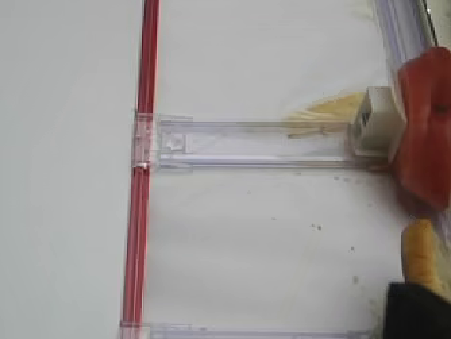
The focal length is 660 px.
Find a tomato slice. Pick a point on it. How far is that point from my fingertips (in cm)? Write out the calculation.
Where the fingertips would meet: pixel (178, 331), depth ≈ 12.1 cm
Tomato slice: pixel (424, 160), depth ≈ 35.3 cm
Forward = object depth − fingertip depth = 35.3 − 12.1 = 23.2 cm
Right of the fingertips ≈ 13.3 cm
Down from the fingertips ≈ -3.8 cm
Distance = √(forward² + right² + down²) = √(23.2² + 13.3² + (-3.8)²) = 27.0 cm
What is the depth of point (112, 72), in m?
0.44
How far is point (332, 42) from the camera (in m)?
0.46
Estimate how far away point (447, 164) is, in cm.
35.5
